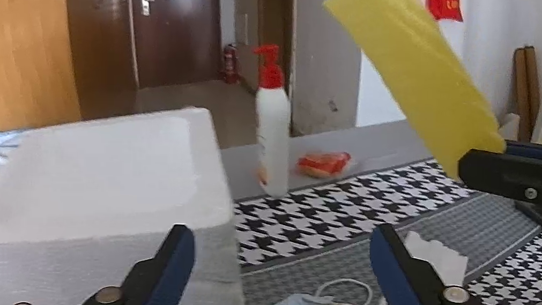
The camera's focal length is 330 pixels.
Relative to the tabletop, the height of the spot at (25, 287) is 12.9cm.
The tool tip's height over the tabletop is 17.3cm.
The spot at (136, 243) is 15.6cm above the tabletop.
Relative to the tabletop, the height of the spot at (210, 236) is 15.4cm.
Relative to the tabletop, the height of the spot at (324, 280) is 0.0cm.
